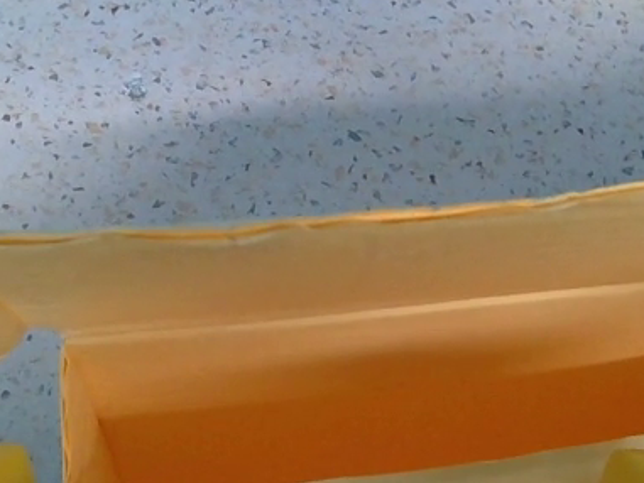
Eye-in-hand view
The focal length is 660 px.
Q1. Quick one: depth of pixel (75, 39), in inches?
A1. That's 8.4 in.

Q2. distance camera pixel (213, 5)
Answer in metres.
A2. Roughly 0.227 m from the viewpoint.

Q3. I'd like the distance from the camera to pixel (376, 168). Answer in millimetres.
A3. About 216 mm from the camera.

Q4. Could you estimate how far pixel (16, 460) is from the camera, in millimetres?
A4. The camera is 88 mm from pixel (16, 460).

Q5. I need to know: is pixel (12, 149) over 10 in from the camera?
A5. no

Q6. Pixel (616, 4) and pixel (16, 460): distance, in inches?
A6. About 10.2 in apart.

